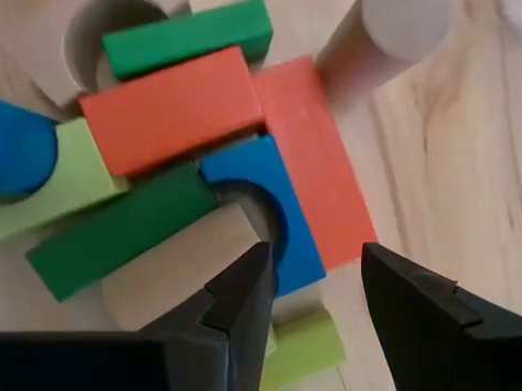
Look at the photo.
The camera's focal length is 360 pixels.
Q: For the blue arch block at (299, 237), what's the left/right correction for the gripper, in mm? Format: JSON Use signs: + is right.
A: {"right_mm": -6}
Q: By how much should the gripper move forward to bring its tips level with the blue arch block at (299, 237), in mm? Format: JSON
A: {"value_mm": 32}
